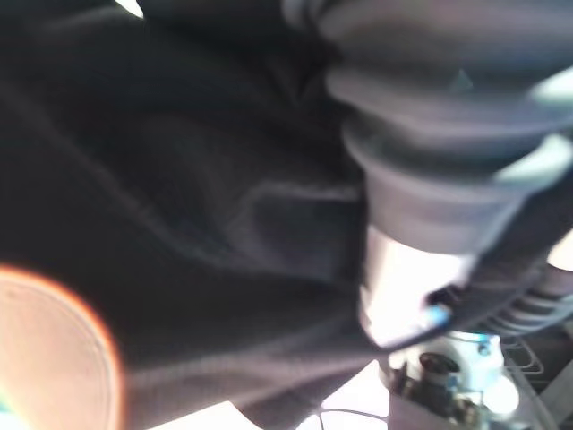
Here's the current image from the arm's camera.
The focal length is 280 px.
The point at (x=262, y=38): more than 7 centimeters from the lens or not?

yes

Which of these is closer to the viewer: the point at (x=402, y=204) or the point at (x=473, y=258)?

the point at (x=402, y=204)

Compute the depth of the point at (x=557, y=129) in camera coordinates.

7.4 centimeters

